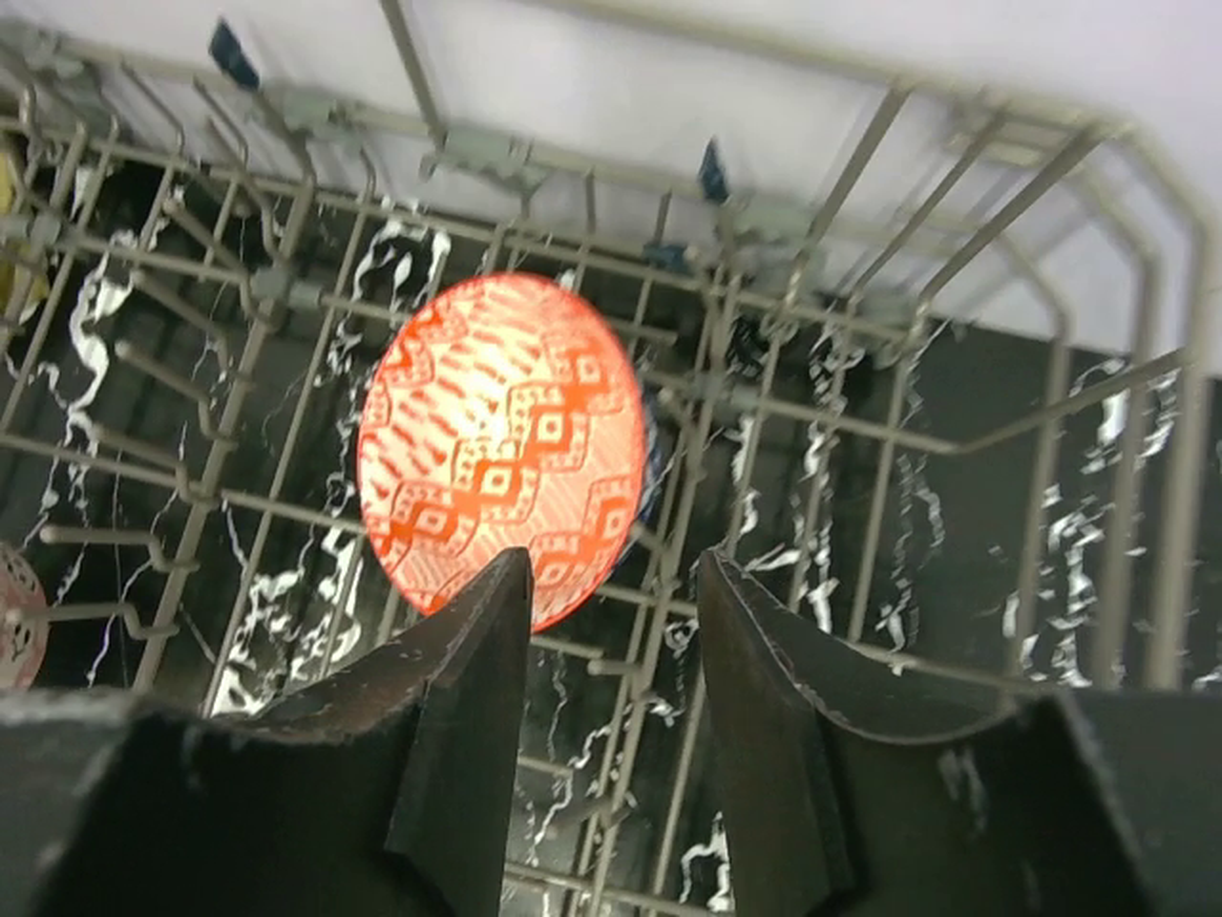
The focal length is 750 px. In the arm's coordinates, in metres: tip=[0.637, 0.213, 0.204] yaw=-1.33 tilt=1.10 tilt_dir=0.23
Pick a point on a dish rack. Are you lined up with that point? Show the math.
Dish rack: at (722, 281)
Going straight down, the gripper lands at: (613, 604)
Offset right in the image: about 0.048 m
Offset up in the image: about 0.137 m
Image right, in the arm's axes = (cos(yaw), sin(yaw)) = (cos(-1.33), sin(-1.33)) = (0.238, -0.971)
Image up, in the arm's axes = (-sin(yaw), cos(yaw)) = (0.971, 0.238)
Move = offset right * image right + offset up * image up = 0.048 * (0.238, -0.971) + 0.137 * (0.971, 0.238) = (0.144, -0.014) m
Goal = tip + move = (0.637, 0.213) + (0.144, -0.014) = (0.781, 0.199) m
Distance to move = sqrt(0.144^2 + (-0.014)^2) = 0.145 m
Lined up (within 0.02 m)? 0.145 >= 0.02, so no
